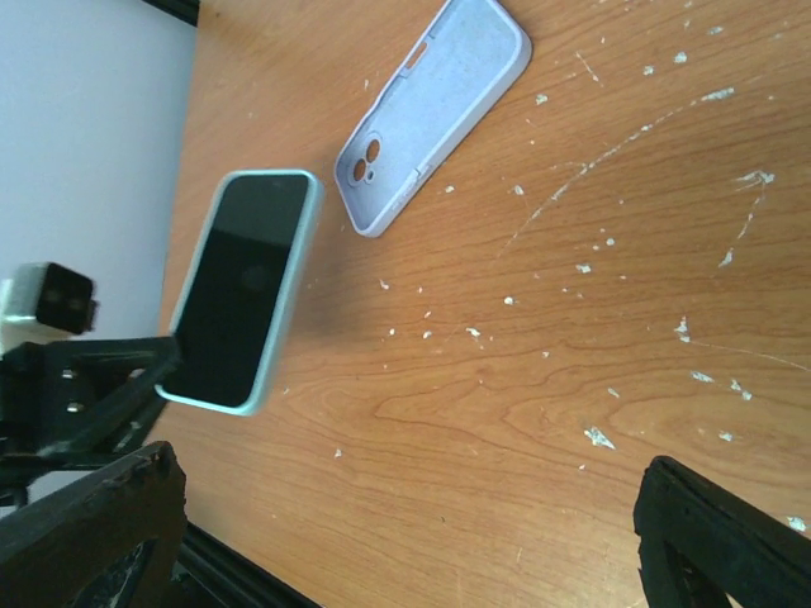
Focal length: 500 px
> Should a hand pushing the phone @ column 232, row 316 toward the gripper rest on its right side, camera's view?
no
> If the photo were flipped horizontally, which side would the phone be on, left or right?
right
